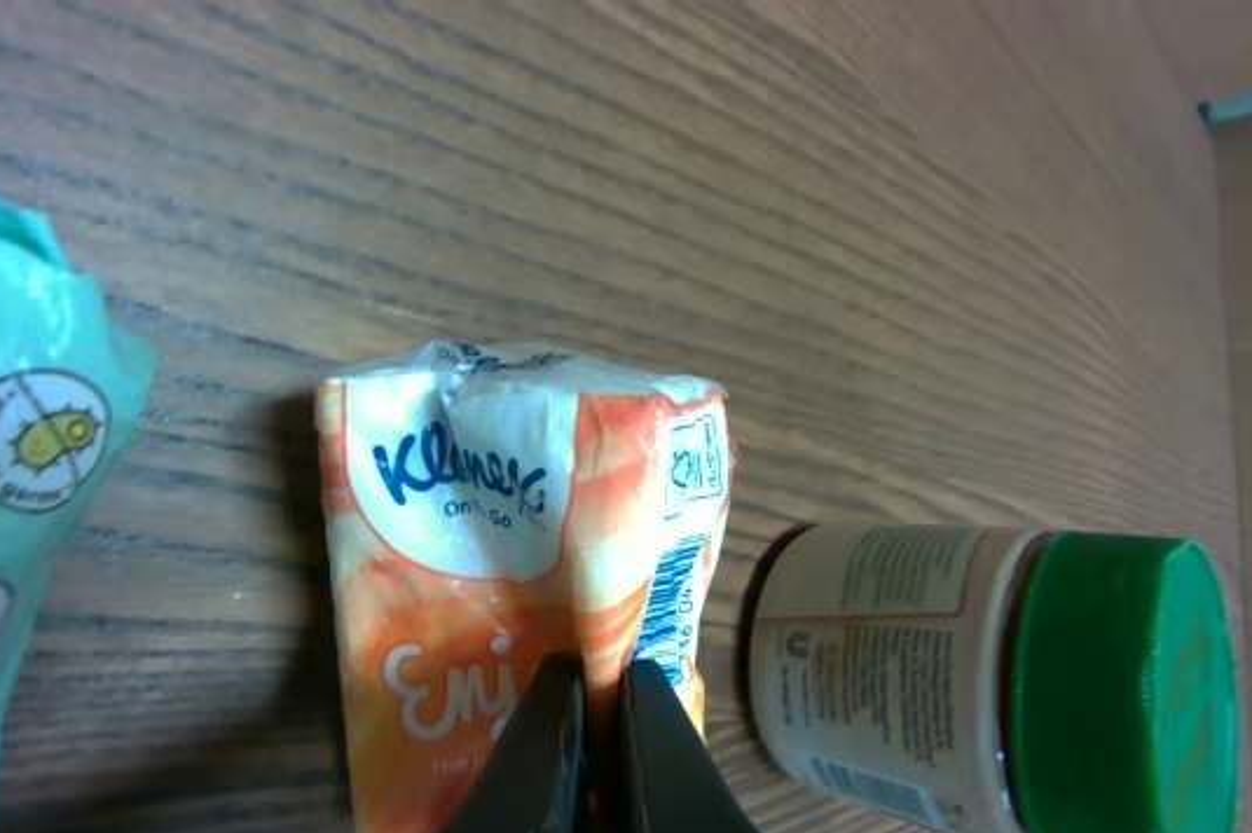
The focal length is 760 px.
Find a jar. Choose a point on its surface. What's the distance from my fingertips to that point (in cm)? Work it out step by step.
Where the fingertips would meet: at (609, 697), depth ≈ 9.5 cm
Jar: at (995, 675), depth ≈ 13.8 cm
Ahead = object depth - fingertip depth = 13.8 - 9.5 = 4.3 cm
Right of the fingertips ≈ 7.1 cm
Down from the fingertips ≈ 1.2 cm
Total distance = √(ahead² + right² + down²) = √(4.3² + 7.1² + 1.2²) = 8.4 cm
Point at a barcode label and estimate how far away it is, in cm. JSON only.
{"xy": [885, 794], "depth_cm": 15.7}
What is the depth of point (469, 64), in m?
0.142
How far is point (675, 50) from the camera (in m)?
0.183
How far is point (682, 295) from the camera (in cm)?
17.8
